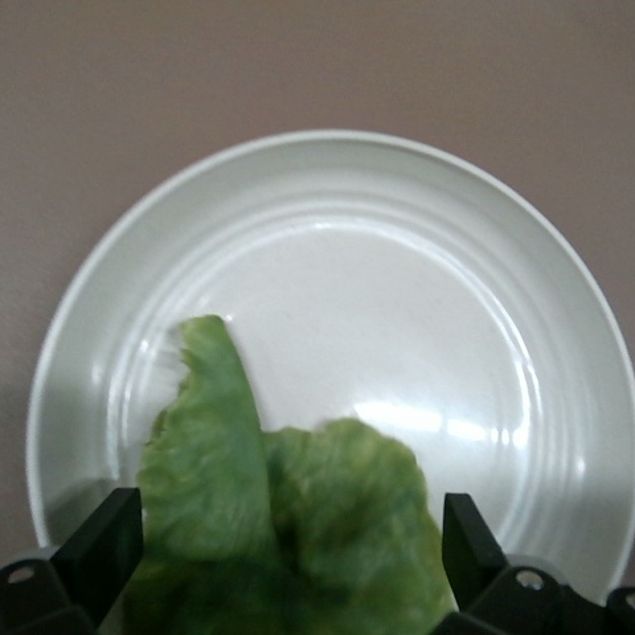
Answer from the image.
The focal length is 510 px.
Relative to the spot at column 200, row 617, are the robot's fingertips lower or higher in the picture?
higher
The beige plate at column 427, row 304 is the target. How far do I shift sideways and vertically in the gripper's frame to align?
right: 0.049 m, up: 0.066 m
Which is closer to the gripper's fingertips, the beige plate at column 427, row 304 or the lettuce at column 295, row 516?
lettuce
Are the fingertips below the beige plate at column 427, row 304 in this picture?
yes
